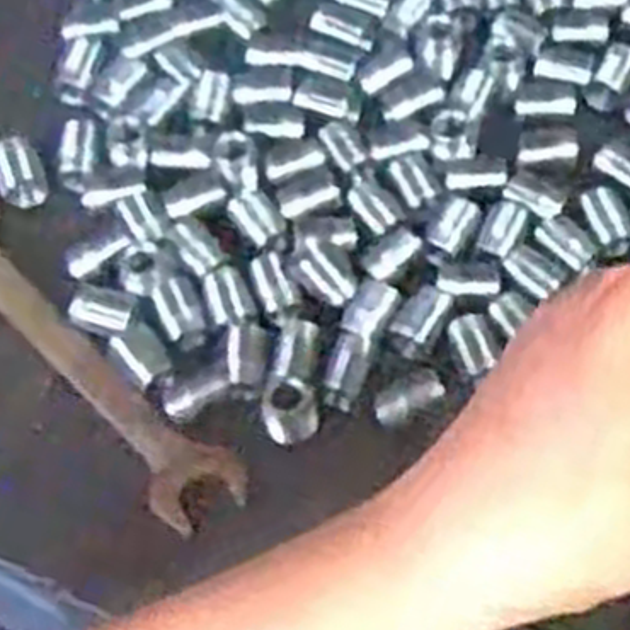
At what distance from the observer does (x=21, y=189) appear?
52.7 centimetres

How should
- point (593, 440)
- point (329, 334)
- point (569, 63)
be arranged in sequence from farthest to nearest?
1. point (569, 63)
2. point (329, 334)
3. point (593, 440)

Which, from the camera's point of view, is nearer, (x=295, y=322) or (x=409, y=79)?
(x=295, y=322)

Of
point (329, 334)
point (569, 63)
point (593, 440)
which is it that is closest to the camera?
point (593, 440)

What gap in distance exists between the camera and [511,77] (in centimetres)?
53.4

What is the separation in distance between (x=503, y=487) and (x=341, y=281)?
22.0 centimetres

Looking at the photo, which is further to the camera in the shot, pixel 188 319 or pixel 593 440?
pixel 188 319

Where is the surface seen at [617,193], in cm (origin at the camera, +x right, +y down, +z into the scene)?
(11.5, -4.7, 50.3)

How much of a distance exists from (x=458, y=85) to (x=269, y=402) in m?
0.155

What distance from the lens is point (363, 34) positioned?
0.549 metres

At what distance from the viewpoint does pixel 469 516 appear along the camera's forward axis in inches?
11.00

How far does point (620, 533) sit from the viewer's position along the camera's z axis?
270mm

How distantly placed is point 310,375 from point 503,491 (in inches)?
7.97

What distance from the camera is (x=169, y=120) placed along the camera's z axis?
1.749ft

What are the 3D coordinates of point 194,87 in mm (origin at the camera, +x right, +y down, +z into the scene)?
(-47, -90, 543)

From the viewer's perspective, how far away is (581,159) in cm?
51.2

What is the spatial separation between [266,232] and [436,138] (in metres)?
0.078

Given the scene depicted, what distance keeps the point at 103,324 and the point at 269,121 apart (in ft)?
0.351

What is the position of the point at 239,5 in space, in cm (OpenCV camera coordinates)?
(-3.1, -12.8, 56.3)

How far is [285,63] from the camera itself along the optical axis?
0.547m

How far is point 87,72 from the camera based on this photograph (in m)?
0.552

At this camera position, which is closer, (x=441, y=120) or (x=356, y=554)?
(x=356, y=554)

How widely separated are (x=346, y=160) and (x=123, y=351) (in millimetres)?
113
